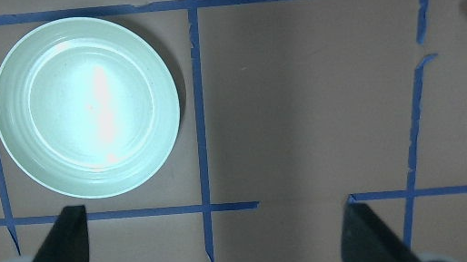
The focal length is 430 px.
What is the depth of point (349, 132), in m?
0.48
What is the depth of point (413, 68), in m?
0.46
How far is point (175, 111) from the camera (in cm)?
45.4
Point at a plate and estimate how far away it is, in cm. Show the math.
Position in the image: (86, 108)
Edges: (86, 18), (86, 197)
Span in pixels = 197 - 18 = 179 px
Physical span ≈ 19.8 cm
Distance from the camera = focal length · physical span / span in pixels = 430 · 19.8 / 179 = 47.6 cm
